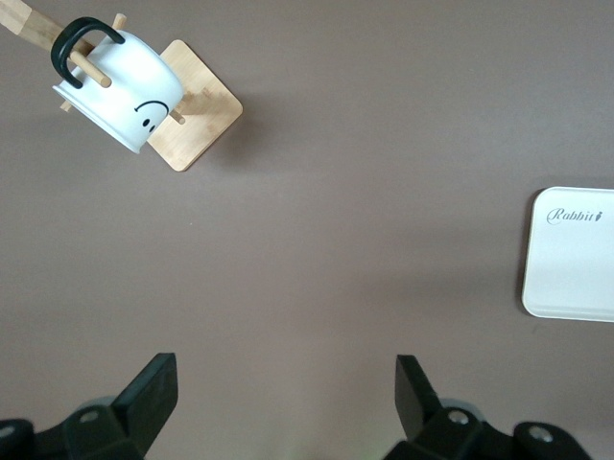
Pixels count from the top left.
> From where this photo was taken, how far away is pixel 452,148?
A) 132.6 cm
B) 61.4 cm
B)
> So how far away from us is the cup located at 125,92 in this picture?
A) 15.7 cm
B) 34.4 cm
B)
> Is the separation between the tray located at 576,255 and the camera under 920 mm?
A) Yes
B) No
A)
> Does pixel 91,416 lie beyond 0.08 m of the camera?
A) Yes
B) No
A)
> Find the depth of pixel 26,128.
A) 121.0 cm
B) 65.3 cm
B)
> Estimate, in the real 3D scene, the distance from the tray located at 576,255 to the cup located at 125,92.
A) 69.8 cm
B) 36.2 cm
A)
